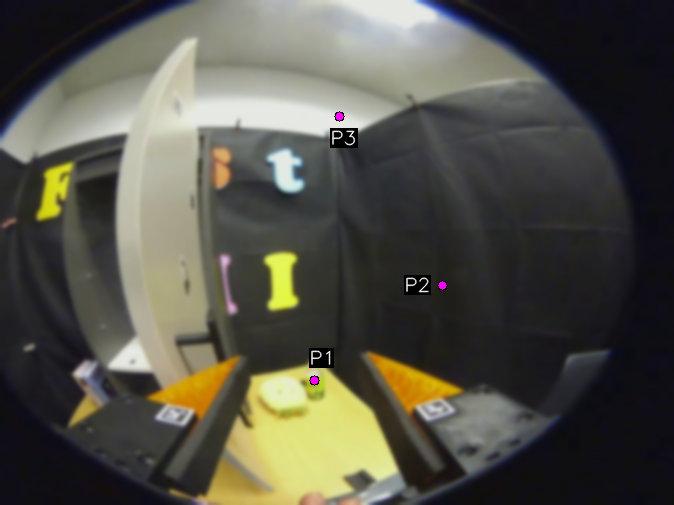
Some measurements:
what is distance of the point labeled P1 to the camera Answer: 67 cm, roughly.
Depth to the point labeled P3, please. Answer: 123 cm, roughly.
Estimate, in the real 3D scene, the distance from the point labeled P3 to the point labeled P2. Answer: My estimate is 130 cm.
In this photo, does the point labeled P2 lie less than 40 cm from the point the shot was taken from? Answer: Nope
